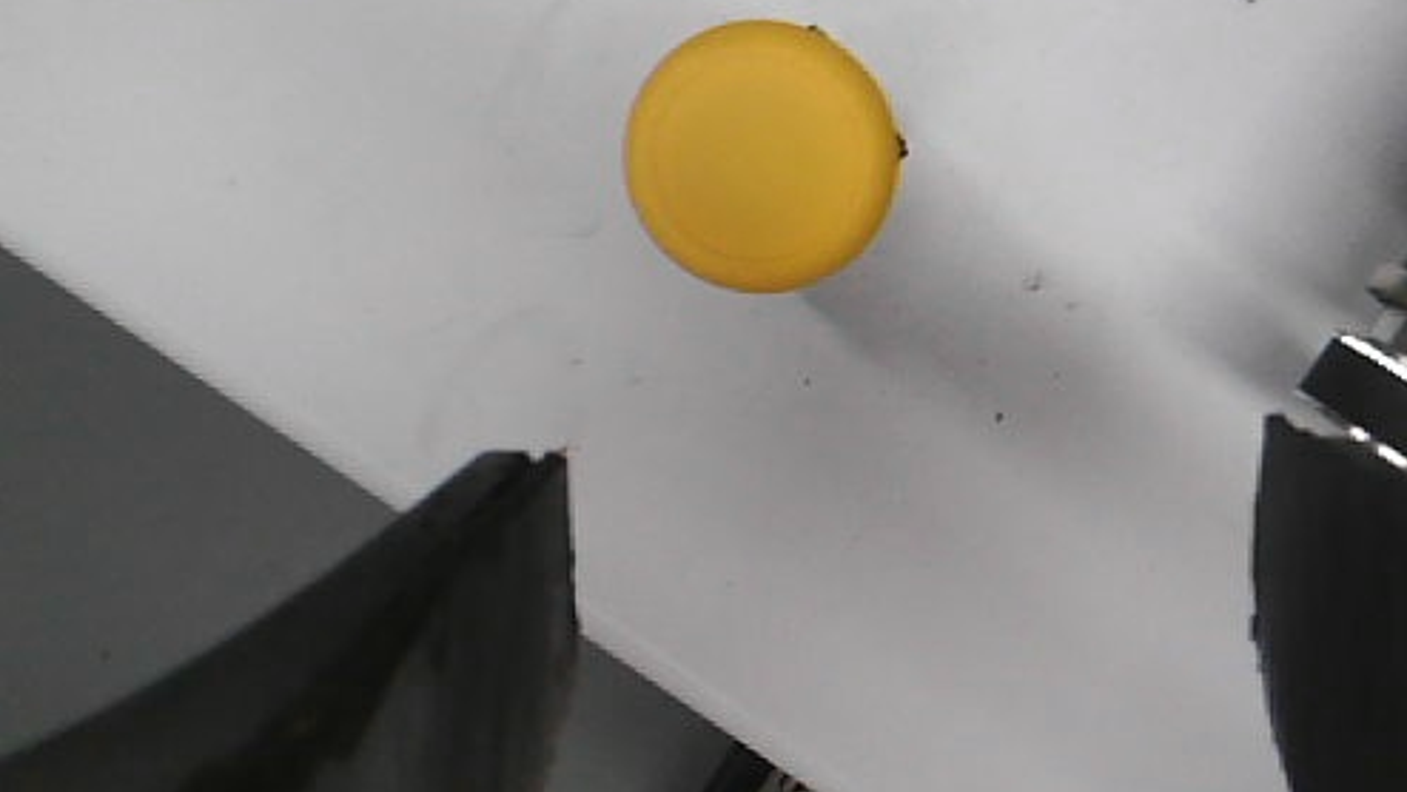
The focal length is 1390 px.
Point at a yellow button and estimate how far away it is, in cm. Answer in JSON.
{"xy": [759, 146], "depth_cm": 19.2}
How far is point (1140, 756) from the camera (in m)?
0.279
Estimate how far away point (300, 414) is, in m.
0.270
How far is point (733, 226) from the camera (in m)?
0.193
